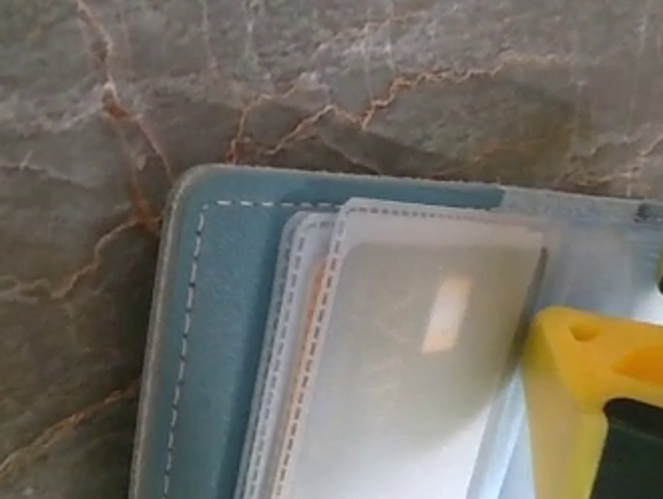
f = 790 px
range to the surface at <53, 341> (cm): 8.8
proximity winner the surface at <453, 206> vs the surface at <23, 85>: surface at <23, 85>
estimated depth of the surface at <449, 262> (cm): 11.6
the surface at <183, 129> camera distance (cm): 9.1
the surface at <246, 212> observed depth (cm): 9.3
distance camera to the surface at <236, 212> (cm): 9.2
